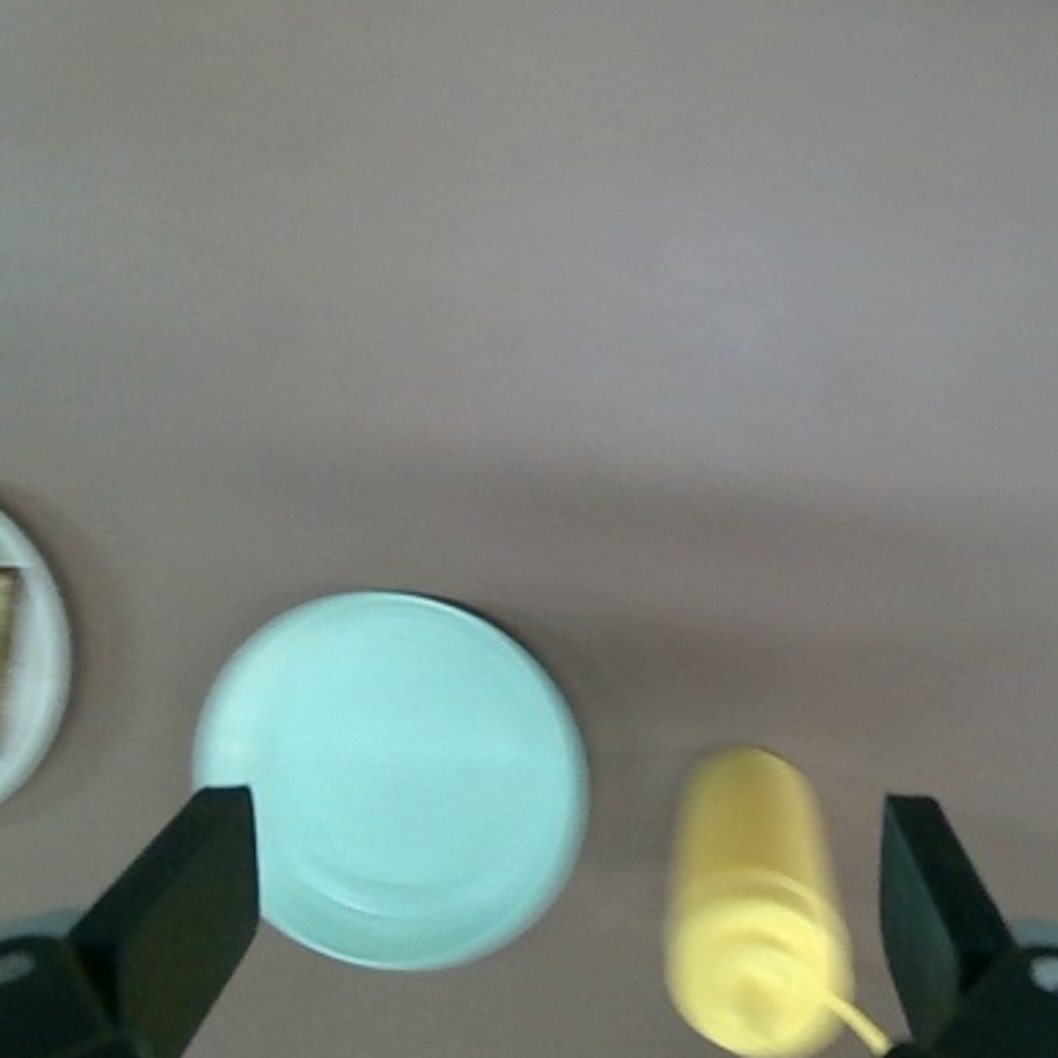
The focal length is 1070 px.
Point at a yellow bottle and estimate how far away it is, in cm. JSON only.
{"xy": [756, 927], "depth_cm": 39.2}
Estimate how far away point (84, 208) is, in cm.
57.0
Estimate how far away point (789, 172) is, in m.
0.543
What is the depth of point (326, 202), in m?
0.560
